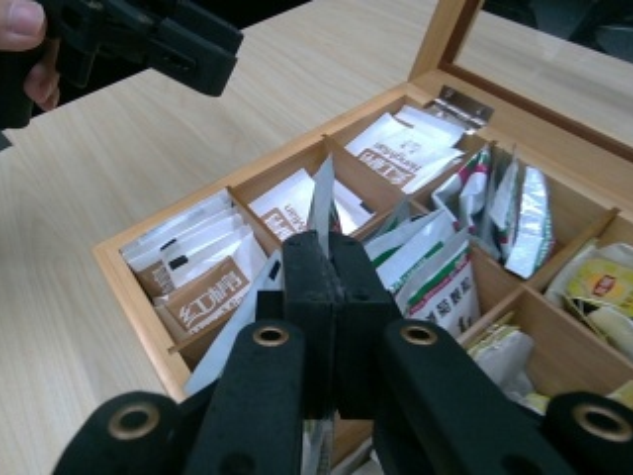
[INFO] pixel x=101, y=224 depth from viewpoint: 32.5 cm
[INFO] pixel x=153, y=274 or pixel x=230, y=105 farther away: pixel x=230, y=105
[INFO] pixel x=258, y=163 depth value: 25.1 cm
